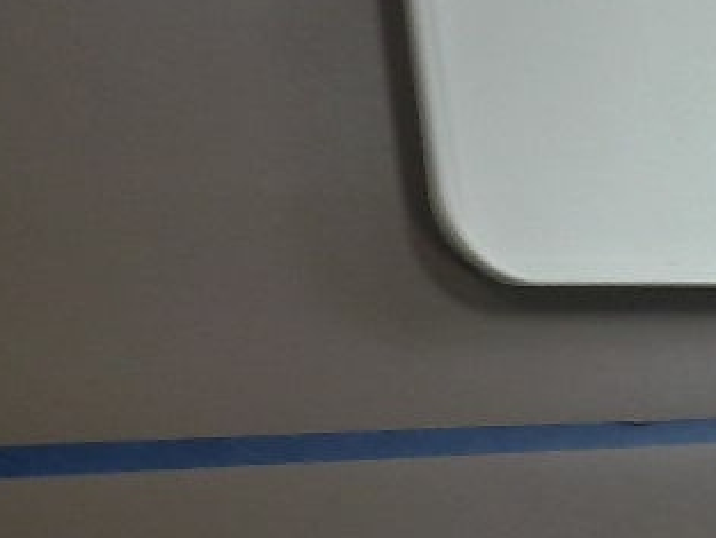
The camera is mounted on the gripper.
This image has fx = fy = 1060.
Looking through the camera, point (104,243) is about 335mm away.
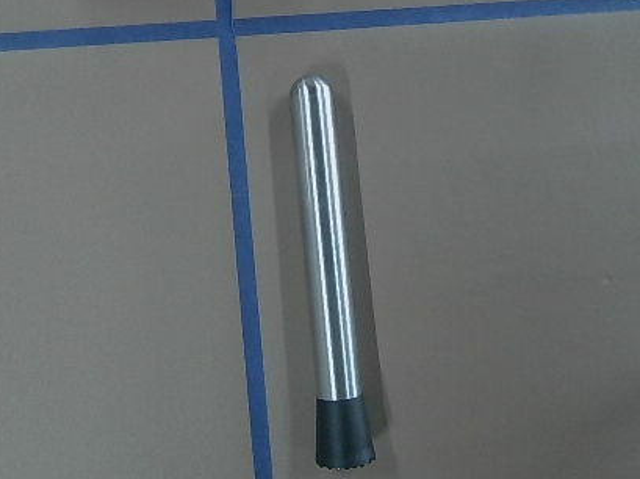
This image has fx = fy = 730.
Looking through the camera, point (359,136) is about 407mm away.
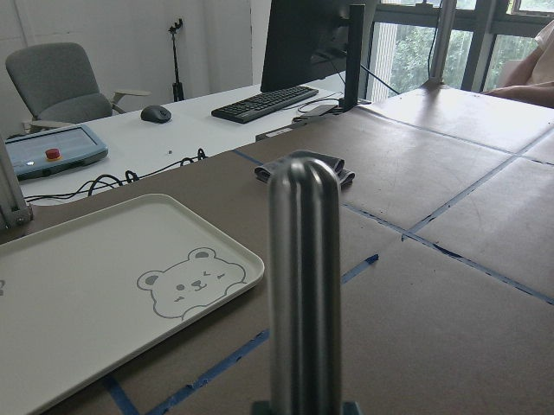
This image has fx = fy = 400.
Looking through the camera, point (216,103) is about 1491mm away.
